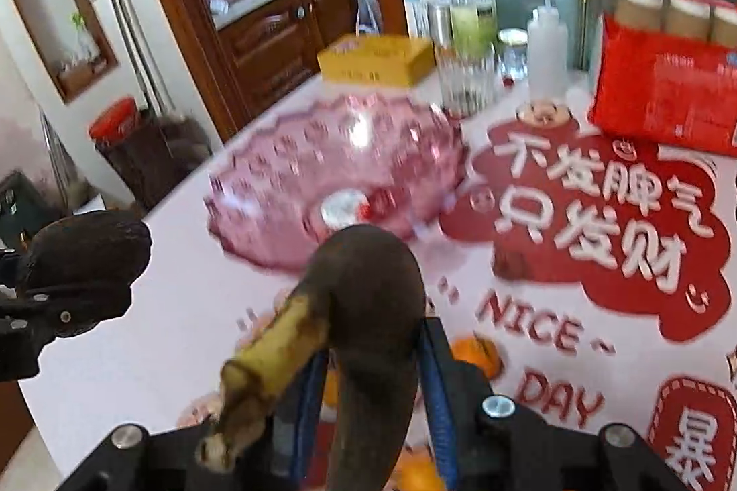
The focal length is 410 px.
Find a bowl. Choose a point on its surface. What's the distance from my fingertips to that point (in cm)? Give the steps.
Where the fingertips would meet: pixel (375, 334), depth ~ 12.9 cm
Bowl: pixel (379, 160), depth ~ 49.1 cm
Ahead = object depth - fingertip depth = 49.1 - 12.9 = 36.2 cm
Right of the fingertips ~ 0.8 cm
Down from the fingertips ~ -11.0 cm
Total distance = sqrt(ahead**2 + right**2 + down**2) = sqrt(36.2**2 + 0.8**2 + (-11.0)**2) = 37.8 cm
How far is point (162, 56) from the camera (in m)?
1.275
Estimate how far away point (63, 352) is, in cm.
38.8
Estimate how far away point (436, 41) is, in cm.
65.1
